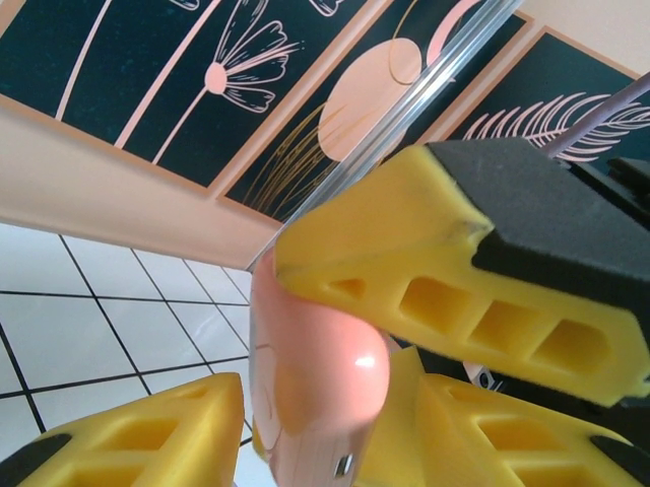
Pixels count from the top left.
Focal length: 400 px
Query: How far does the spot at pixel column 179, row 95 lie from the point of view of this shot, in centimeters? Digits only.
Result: 47.2
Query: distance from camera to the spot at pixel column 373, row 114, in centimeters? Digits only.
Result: 77.0
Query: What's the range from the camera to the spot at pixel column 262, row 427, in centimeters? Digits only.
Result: 8.9
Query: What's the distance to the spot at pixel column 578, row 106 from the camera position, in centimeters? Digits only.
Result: 69.7
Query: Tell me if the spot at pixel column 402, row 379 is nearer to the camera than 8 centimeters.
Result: No
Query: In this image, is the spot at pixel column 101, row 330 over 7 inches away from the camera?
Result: Yes
